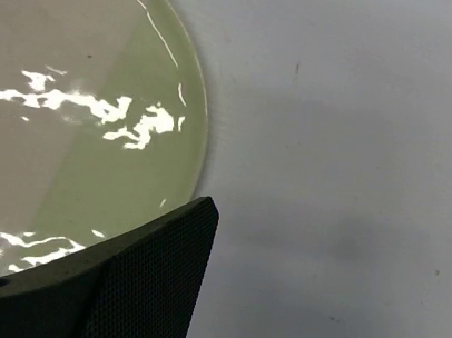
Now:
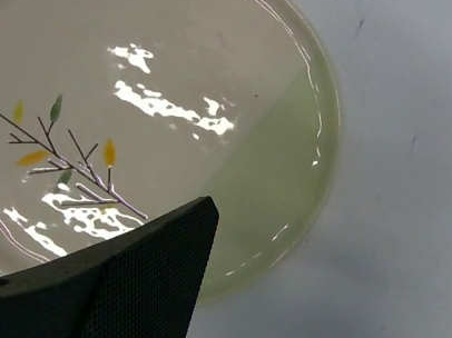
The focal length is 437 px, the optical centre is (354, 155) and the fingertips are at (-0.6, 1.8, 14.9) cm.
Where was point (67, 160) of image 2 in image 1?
out of view
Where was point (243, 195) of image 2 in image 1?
[105, 173]
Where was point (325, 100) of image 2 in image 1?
[177, 46]
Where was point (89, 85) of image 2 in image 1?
out of view
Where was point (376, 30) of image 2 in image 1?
out of view
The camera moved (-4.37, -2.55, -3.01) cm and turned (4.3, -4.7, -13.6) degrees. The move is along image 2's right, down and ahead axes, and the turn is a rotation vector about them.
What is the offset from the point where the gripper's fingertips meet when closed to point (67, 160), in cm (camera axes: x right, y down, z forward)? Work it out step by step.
Match in image 1: out of view, so can't triangulate
Depth by eye ~ 23.6 cm
Right of the camera ~ -15.7 cm
Down from the camera ~ 0.3 cm
Offset = (right, down, depth) - fingertips = (-15.7, 0.3, 23.6) - (-0.6, 1.8, 14.9) = (-15.1, -1.5, 8.7) cm
Is that point where the fingertips would close? no
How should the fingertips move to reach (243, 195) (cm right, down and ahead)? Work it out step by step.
Match in image 1: (105, 173)
Lens distortion: small
Corrected for the turn = (105, 173) rotated by (-4.3, 4.7, 13.6) degrees = (149, 152)
Shift in x = 149 - 243 = -94 px
Pixels from centre = 149 - 354 = -205 px
Depth = (focal length * move right - pixels from centre * move ahead) / shift = (437 * (-4.37) - (-205) * (-3.01)) / (-94) = (-1909.69 - 617.05) / (-94) = -2526.74 / (-94) = 26.9 cm
Right of the camera = (x - centre x) * depth / focal length = (243 - 354) * 26.9 / 437 = -6.8 cm
Down from the camera = (y - centre y) * depth / focal length = (195 - 155) * 26.9 / 437 = 2.5 cm
Offset = (right, down, depth) - fingertips = (-6.8, 2.5, 26.9) - (-0.6, 1.8, 14.9) = (-6.2, 0.7, 12.0) cm
Is that point where the fingertips would close? no
